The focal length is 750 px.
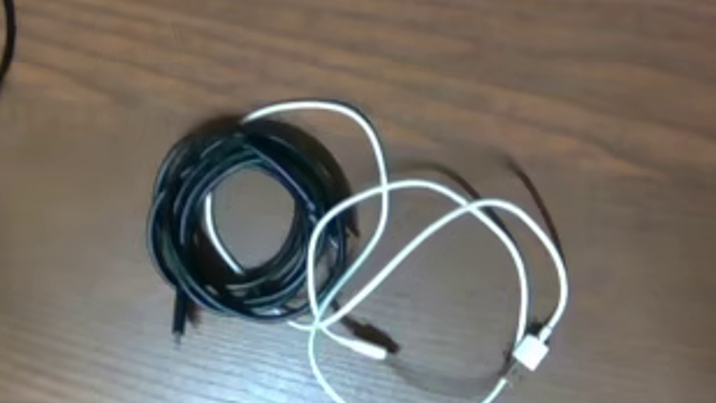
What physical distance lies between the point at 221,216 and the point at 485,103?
5.86 inches

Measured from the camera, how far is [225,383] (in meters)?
0.410

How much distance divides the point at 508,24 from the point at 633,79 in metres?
0.064

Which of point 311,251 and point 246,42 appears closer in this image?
point 311,251

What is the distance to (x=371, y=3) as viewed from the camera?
398 millimetres

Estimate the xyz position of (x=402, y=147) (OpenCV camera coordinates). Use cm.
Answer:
(2.1, -2.7, 39.8)

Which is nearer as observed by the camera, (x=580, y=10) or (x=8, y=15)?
(x=580, y=10)

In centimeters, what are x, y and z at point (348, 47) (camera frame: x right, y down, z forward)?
(-0.6, -7.9, 39.9)

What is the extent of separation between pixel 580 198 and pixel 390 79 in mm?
110

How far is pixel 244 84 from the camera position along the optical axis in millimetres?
405

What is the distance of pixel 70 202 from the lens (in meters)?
0.417

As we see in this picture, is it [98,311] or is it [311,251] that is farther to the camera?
[98,311]

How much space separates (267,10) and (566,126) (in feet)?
0.532

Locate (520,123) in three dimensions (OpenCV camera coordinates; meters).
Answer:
(0.078, -0.037, 0.392)

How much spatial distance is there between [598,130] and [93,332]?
29.0 centimetres

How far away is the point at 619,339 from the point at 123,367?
0.867 feet

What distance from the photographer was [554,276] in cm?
39.2

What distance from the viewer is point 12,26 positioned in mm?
418

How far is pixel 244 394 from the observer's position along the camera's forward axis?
409 mm

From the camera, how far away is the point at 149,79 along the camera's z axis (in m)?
0.410

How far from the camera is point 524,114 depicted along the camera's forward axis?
1.285 feet
